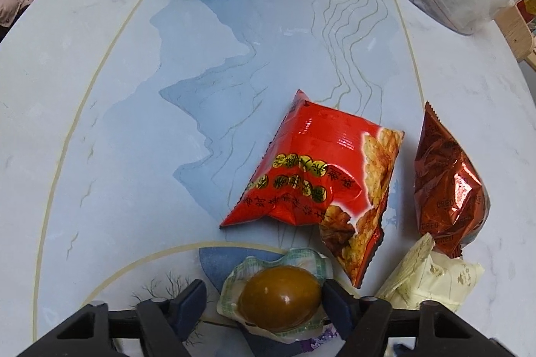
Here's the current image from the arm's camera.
If the photo is revealed on screen with a downward wipe, which of the copper-brown foil pouch or the brown marinated egg at (280, 297) shows up first?
A) the brown marinated egg
B) the copper-brown foil pouch
B)
Sorting the image centre and the copper-brown foil pouch by x ascending, which comes first, the centre or the object?
A) the centre
B) the object
A)
Rotate this image 180 degrees: would the brown marinated egg at (280, 297) then appear lower than the copper-brown foil pouch?
A) no
B) yes
A)
One person says the brown marinated egg at (280, 297) is left of the copper-brown foil pouch in the camera view; another says right. Which word did the correct person use: right or left?
A) right
B) left
B)
